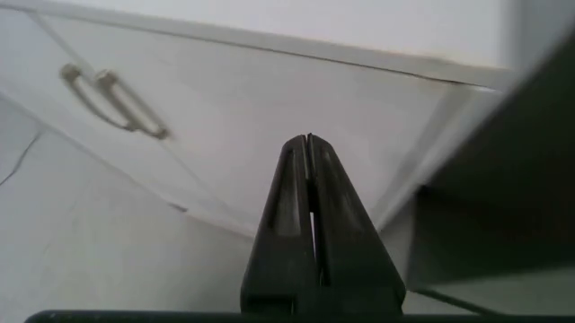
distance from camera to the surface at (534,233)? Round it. About 35cm
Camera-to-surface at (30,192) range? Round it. About 115cm
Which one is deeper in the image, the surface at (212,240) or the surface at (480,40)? The surface at (212,240)
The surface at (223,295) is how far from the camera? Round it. About 93cm
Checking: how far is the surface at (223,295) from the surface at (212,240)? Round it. About 18cm
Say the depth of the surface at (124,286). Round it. About 97cm
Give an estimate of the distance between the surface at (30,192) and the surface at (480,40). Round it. About 150cm
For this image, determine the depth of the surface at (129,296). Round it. About 95cm
